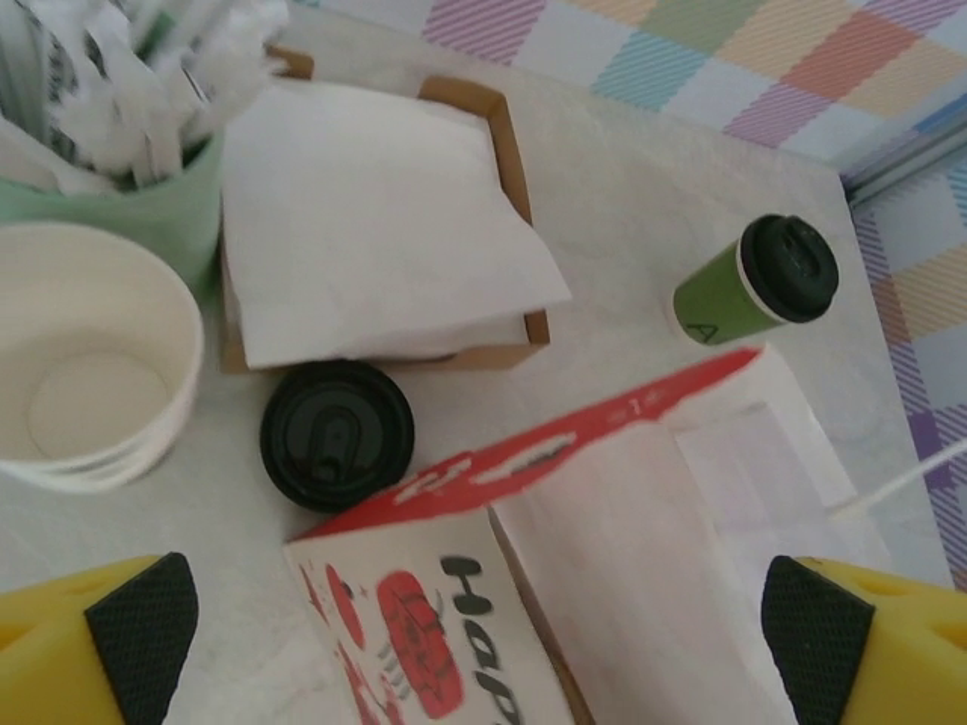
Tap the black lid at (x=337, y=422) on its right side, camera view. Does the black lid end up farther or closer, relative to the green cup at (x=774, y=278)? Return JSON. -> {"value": "farther"}
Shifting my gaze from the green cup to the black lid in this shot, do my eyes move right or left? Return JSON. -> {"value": "left"}
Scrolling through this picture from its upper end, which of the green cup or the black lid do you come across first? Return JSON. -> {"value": "the green cup"}
